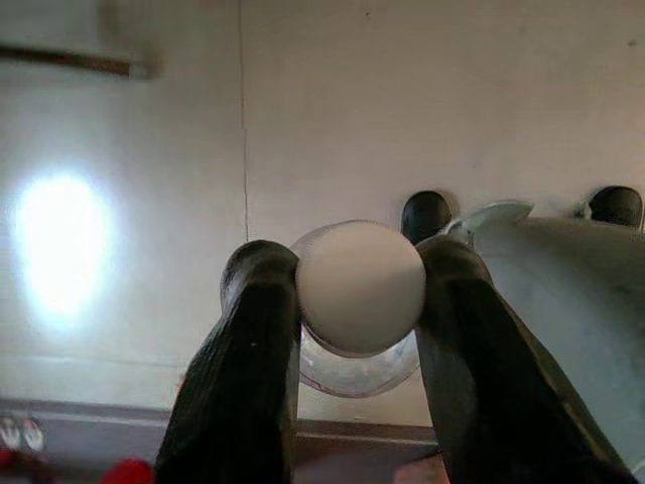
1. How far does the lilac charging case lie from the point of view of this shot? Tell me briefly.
I don't see any lilac charging case in this image.
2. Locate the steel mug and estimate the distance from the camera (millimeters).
I'd need a view that shows the steel mug, and this one doesn't.
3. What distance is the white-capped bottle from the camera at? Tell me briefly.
Around 84 millimetres.
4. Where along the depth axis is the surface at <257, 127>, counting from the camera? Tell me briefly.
654 millimetres, roughly.
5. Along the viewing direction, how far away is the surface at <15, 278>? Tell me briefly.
About 781 millimetres from the camera.
